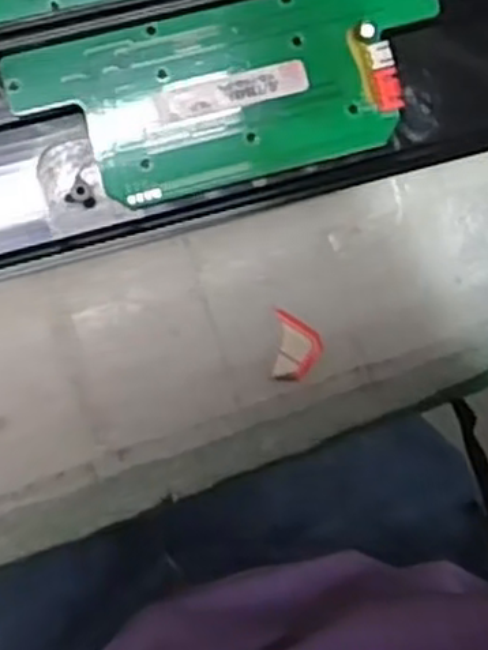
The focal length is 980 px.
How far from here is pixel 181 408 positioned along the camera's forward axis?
1.047ft

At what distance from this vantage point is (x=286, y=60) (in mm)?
298

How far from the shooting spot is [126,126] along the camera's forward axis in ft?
0.966

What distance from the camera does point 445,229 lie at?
323 mm

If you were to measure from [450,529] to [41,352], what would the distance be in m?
0.305

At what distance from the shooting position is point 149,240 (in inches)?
12.17

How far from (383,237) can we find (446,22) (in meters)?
0.074

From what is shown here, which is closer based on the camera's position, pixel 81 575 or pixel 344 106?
pixel 344 106

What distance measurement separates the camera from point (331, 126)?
30.4 cm

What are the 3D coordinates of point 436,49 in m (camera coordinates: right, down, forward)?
(0.064, -0.090, 0.311)

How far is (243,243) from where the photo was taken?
0.314 m

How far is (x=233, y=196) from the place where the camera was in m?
0.307

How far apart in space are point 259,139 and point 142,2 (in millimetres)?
56

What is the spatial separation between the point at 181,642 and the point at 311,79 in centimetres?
25.6

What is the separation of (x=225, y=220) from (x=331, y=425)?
7.8 centimetres

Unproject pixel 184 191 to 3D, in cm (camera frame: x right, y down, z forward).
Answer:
(-1.8, -4.2, 30.3)

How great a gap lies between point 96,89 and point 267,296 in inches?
3.39

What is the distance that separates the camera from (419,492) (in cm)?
53.0

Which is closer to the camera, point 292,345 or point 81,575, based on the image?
point 292,345

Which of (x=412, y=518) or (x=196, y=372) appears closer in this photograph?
(x=196, y=372)

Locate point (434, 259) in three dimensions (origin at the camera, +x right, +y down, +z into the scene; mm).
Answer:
(63, -22, 324)
